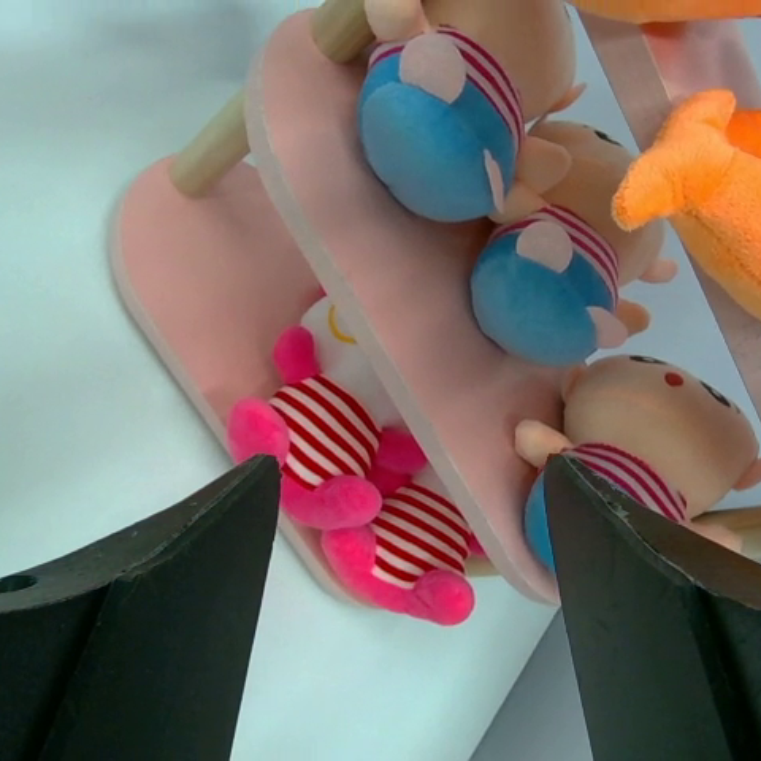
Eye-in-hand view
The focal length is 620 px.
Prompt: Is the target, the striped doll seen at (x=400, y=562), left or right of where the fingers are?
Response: left

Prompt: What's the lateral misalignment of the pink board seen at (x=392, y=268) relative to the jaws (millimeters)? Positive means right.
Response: -14

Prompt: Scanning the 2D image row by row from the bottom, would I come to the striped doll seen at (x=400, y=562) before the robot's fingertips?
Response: yes

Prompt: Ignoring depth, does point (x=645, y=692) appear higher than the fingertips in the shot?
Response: no

